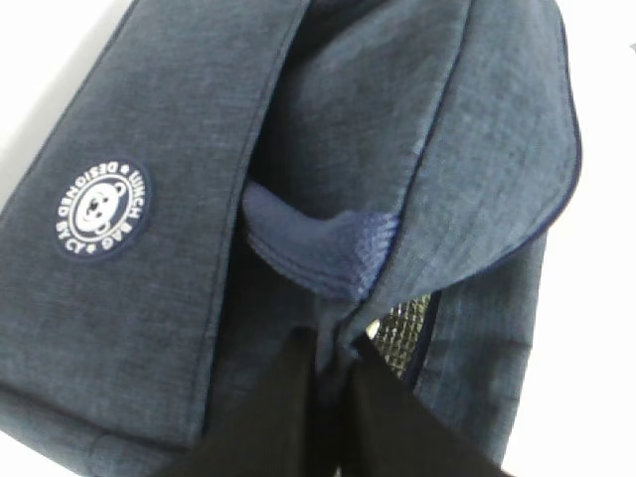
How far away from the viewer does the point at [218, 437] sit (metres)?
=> 0.072 metres, roughly.
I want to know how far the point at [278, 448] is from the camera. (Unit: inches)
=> 2.7 inches, roughly.
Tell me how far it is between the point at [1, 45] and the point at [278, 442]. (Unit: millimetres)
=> ~201 millimetres
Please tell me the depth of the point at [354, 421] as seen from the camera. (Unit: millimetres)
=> It's 80 millimetres away.
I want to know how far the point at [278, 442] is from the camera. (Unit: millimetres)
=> The camera is 69 millimetres from the point at [278, 442].
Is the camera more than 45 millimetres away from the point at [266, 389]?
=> yes
